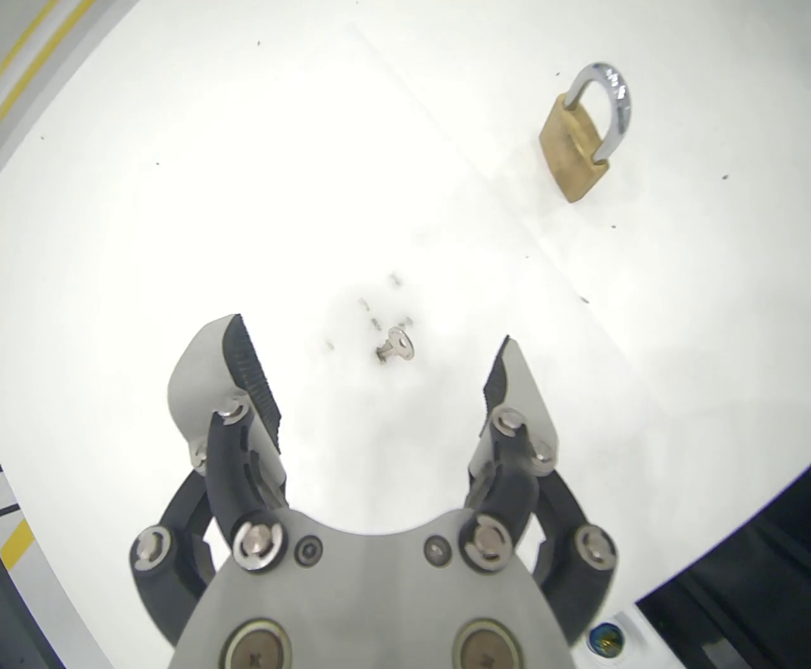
Operator: If you read the photo like a line of Hebrew text, does the silver shackle come after or before the middle?
Robot: before
Operator: To get the silver shackle more centred, should the arm rotate the camera a bit right?
Robot: yes
